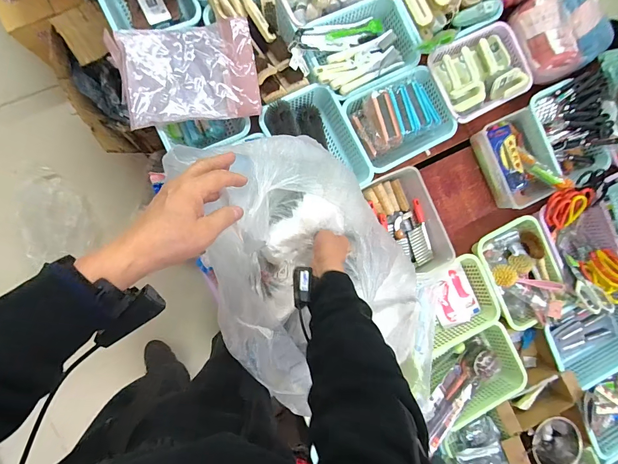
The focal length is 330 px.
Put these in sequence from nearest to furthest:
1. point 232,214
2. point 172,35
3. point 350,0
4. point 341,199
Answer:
1. point 232,214
2. point 341,199
3. point 172,35
4. point 350,0

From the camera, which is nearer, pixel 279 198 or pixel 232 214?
pixel 232 214

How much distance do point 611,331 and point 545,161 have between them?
630 mm

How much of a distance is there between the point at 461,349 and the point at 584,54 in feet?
3.342

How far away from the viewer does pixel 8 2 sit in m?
1.008

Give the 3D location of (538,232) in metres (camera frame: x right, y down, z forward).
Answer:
(0.688, 0.002, 1.002)

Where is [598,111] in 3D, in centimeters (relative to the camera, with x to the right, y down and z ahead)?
(91.9, -38.1, 106.2)

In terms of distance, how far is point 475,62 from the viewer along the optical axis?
1.043 meters

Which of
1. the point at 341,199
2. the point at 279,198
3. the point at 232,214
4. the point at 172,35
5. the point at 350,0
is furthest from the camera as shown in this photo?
the point at 350,0

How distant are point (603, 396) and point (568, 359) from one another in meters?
0.136

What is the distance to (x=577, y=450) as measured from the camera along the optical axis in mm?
983

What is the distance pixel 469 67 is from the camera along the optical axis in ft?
3.397

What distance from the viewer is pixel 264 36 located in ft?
3.015

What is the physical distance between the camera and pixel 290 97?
919 millimetres

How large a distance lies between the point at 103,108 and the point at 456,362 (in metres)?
1.405

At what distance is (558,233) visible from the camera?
3.571 ft

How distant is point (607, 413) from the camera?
1076 mm

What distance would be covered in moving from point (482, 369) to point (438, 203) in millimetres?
503

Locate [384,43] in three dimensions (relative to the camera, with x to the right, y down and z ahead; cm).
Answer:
(22.5, -56.5, 100.3)

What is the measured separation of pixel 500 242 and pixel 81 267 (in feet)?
3.528

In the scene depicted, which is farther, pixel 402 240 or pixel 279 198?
pixel 402 240

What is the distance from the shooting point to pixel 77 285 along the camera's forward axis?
0.301 metres

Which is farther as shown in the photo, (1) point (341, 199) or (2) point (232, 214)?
(1) point (341, 199)
